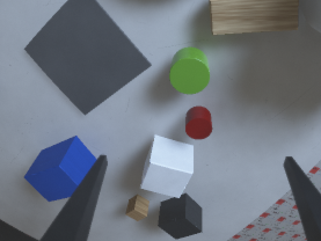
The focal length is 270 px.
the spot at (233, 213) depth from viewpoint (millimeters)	412
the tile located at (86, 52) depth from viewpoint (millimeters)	273
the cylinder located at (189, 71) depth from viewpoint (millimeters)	243
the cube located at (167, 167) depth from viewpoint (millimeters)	291
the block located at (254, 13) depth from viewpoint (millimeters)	215
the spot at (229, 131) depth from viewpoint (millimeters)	316
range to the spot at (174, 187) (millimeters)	309
